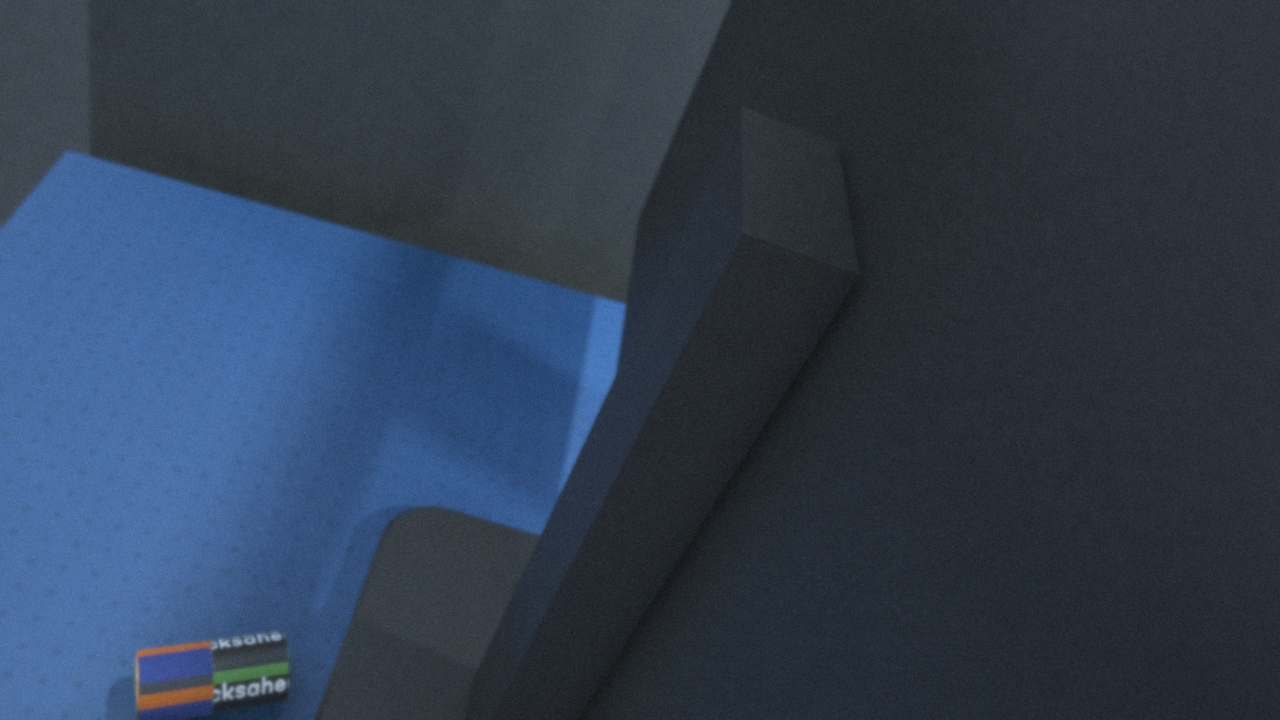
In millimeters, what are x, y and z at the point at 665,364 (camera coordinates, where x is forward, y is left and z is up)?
(218, -6, -1)

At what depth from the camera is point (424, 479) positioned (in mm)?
474

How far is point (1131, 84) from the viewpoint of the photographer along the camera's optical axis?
4.86 inches

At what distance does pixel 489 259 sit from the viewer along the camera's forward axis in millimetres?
680

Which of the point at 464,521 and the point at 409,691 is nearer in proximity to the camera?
the point at 409,691

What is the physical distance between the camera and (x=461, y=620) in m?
0.414

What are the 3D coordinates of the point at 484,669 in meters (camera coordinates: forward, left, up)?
(0.369, 0.059, -0.118)

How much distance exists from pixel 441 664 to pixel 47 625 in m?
0.147

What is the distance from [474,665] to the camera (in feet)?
1.316

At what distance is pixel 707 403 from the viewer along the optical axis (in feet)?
0.706

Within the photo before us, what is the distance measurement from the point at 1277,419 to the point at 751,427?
0.451ft

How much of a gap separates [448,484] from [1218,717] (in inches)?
16.58

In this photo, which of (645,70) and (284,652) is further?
(645,70)

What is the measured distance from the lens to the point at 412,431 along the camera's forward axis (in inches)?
19.40

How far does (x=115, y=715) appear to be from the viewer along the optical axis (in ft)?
1.146

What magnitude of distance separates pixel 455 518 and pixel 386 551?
0.123 feet

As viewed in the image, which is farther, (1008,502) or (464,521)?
(464,521)

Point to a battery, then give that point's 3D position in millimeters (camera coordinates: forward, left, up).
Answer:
(211, 677), at (346, 153, -113)
